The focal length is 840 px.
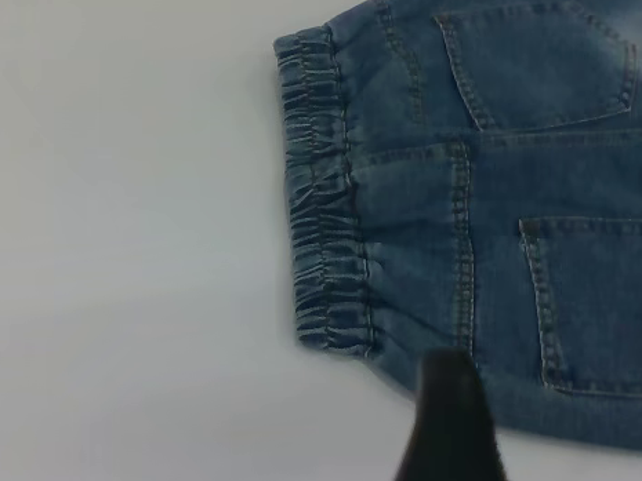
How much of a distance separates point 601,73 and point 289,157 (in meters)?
0.232

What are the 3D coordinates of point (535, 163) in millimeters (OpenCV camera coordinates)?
(134, -49, 530)

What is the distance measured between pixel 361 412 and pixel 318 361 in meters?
0.038

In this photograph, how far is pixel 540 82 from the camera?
23.29 inches

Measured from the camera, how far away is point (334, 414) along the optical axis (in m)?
0.458

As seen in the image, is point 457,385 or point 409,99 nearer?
point 457,385

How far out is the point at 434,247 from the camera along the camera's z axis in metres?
0.504

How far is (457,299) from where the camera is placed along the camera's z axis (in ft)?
1.595

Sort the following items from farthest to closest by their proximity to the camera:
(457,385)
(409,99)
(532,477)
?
1. (409,99)
2. (532,477)
3. (457,385)

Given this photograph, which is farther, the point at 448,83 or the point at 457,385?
the point at 448,83

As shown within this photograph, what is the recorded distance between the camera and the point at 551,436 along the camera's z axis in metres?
0.449

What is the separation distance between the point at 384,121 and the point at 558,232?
132mm

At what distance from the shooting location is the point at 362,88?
0.575 metres

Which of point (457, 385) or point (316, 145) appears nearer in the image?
point (457, 385)

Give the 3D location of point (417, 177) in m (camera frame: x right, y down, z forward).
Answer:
(0.060, -0.039, 0.520)

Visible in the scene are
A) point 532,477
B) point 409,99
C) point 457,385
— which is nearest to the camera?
point 457,385

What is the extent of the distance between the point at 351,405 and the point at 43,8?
397 millimetres

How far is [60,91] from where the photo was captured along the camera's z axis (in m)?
0.597

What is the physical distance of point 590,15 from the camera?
0.631 metres

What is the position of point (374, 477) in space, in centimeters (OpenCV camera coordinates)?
(2.8, 12.2, 43.8)

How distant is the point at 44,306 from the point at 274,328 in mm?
135

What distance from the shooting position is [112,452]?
447 millimetres

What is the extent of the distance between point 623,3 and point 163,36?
346mm
